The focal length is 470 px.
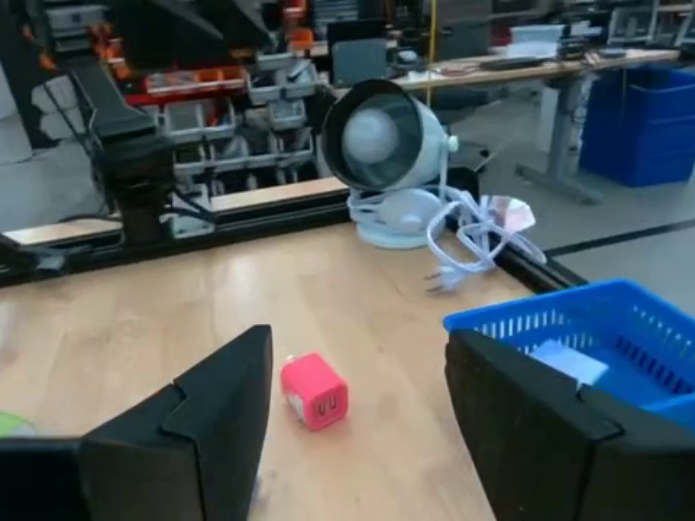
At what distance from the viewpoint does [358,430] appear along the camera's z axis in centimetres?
32.2

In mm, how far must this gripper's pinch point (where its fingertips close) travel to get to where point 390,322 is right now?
323

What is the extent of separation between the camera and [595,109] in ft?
9.57

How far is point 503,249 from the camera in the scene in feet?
1.63

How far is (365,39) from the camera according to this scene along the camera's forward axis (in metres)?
2.06

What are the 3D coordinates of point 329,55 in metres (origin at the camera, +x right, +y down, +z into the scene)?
(-0.084, -0.915, 2.088)

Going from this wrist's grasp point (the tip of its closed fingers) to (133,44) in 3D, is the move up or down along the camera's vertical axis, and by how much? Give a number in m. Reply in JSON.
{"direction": "up", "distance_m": 0.160}

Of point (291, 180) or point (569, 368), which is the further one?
point (291, 180)

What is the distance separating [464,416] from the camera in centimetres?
9.7

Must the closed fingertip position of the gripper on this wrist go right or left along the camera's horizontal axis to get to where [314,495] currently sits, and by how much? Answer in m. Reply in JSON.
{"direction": "left", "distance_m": 0.022}

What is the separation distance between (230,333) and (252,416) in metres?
0.35

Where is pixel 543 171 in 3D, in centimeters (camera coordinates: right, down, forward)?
(127.0, -58.1, 315.4)

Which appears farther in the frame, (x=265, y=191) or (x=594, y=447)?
(x=265, y=191)

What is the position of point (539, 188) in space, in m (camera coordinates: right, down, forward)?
(1.151, -0.433, 2.922)

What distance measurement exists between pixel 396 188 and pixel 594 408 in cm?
45.5

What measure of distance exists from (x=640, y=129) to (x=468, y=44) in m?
1.09

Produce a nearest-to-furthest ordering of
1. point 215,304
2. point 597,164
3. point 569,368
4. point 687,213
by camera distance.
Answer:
point 569,368 → point 215,304 → point 687,213 → point 597,164

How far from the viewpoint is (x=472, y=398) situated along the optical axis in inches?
3.64

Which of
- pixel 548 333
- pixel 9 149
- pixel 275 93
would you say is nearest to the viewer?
pixel 548 333

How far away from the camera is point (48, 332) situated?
43.4 centimetres

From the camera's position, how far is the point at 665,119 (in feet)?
8.77

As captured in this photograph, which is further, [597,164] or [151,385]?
[597,164]

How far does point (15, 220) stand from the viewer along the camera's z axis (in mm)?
2457

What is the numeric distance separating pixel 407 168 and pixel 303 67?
178.9cm

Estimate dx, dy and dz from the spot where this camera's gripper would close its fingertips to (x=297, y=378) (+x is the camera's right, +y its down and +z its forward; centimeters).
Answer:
(-3.7, 6.3, 21.3)

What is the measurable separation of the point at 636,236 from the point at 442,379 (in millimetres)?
2342

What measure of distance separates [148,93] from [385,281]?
1.85 meters
